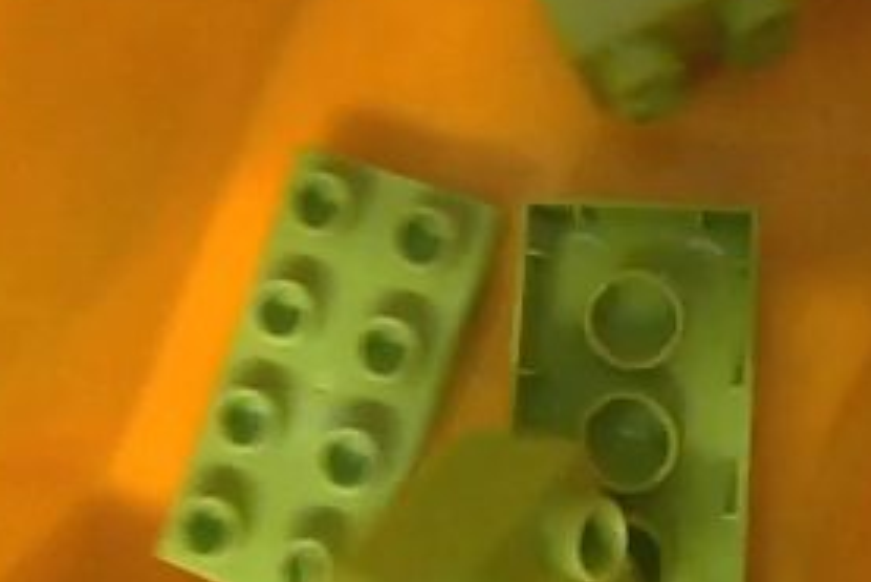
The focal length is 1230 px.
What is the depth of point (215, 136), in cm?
18.4
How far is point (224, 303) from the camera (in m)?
0.191
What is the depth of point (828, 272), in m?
0.170
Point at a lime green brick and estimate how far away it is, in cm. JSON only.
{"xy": [378, 259], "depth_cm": 17.7}
